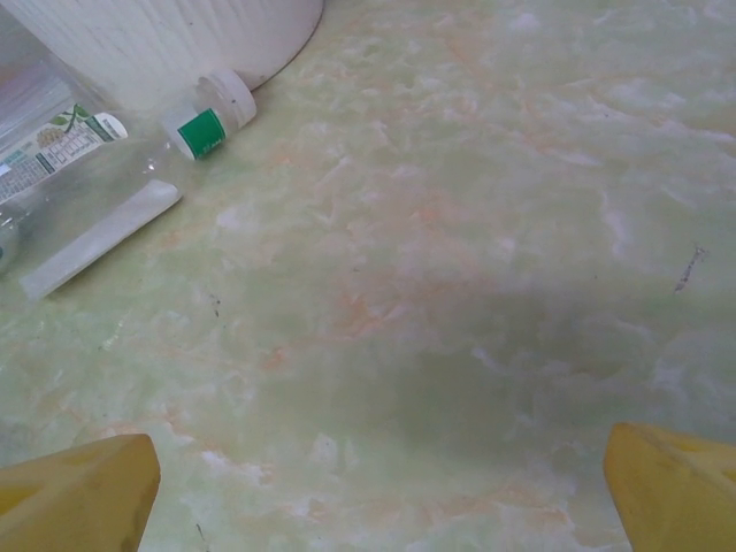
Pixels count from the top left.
Operator: Please state the horizontal and vertical adjustment that aligns the gripper's axis with the green-and-white printed label seen at (202, 132). Report lengths in millimeters.
Robot: 114 mm left and 35 mm up
Operator: how far forward must the claw go to be level with the green-and-white printed label seen at (202, 132)
Report lengths in millimeters.
Robot: 240 mm
